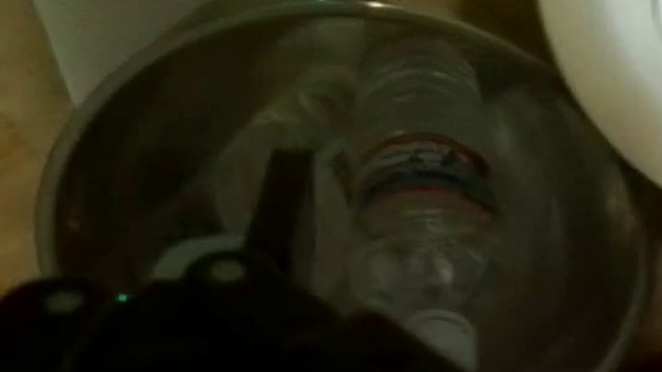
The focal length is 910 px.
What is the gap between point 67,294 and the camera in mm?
111

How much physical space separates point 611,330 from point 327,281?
13.6cm

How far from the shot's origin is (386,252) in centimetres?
35.4

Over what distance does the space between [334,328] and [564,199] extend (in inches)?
15.04

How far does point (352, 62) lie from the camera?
1.585 feet

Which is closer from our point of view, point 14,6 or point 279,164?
point 279,164

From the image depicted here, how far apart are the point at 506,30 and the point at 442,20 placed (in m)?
0.029

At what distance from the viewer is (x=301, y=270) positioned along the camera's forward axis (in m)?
0.140

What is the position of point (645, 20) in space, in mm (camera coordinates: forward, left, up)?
(346, -124, 65)

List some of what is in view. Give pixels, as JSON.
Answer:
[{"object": "water bottle", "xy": [420, 224]}, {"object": "metal bowl", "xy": [594, 174]}]

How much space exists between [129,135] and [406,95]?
0.125 meters

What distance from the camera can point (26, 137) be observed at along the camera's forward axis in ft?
1.747

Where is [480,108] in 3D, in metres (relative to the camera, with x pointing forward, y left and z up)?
(0.431, -0.072, 0.038)

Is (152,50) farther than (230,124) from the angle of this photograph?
No

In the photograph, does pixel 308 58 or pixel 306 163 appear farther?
pixel 308 58

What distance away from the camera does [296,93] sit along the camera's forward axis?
1.581 ft

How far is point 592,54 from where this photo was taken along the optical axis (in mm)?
297

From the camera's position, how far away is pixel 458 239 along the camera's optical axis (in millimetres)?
351
